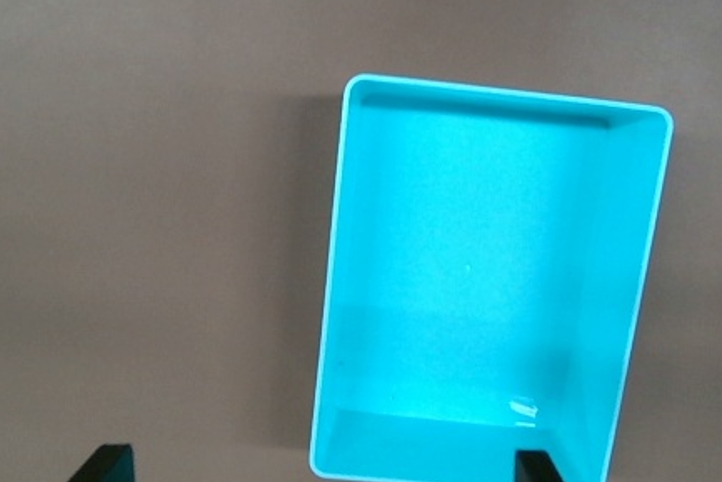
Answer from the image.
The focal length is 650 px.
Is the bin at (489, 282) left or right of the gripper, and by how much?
That's 11.6 cm to the right.
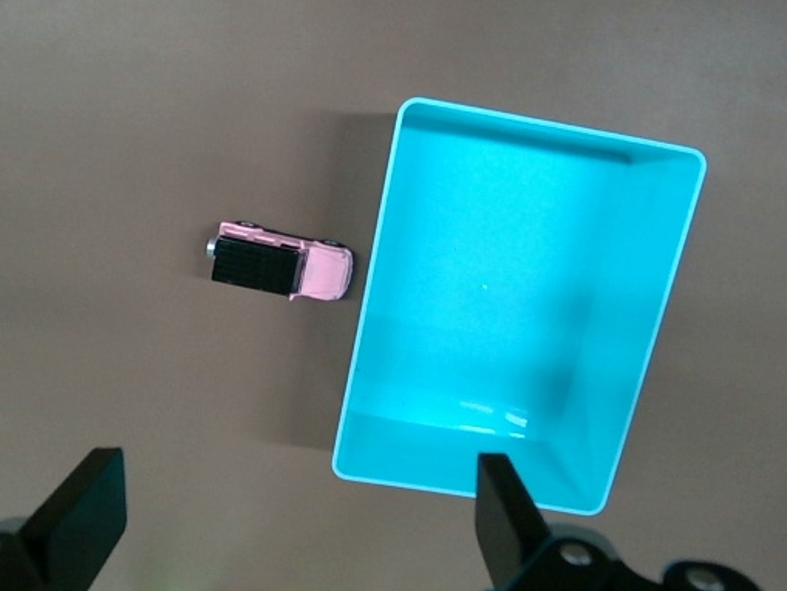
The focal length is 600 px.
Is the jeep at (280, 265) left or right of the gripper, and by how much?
That's 4.1 cm to the left.
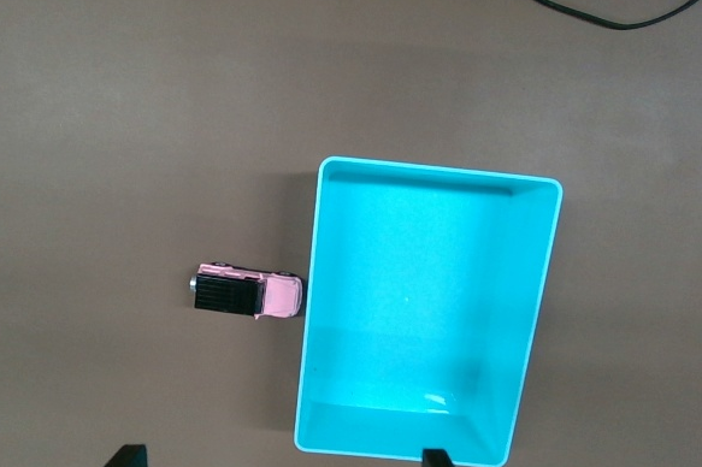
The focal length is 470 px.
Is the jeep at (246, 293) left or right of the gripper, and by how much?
That's 6.8 cm to the left.
